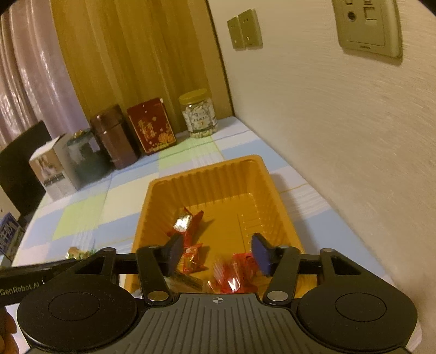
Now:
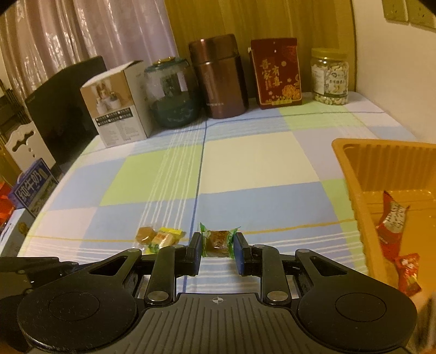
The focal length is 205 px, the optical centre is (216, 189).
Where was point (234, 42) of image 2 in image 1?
[119, 112]
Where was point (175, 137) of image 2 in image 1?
[93, 188]
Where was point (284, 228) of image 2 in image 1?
[132, 237]
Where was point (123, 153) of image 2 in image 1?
[63, 204]
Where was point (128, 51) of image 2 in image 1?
[65, 107]
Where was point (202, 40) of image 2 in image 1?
[97, 116]
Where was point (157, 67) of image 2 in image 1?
[73, 141]
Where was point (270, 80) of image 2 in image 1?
[147, 133]
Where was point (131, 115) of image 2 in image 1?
[63, 177]
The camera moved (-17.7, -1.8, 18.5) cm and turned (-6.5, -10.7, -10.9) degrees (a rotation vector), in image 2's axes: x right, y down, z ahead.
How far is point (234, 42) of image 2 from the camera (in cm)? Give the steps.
In image 1: (119, 112)
Lens distortion: too large to triangulate
Estimated depth ≈ 35.3 cm
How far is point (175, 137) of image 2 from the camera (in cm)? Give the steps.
In image 1: (93, 188)
Lens distortion: too large to triangulate
Estimated depth ≈ 43.2 cm
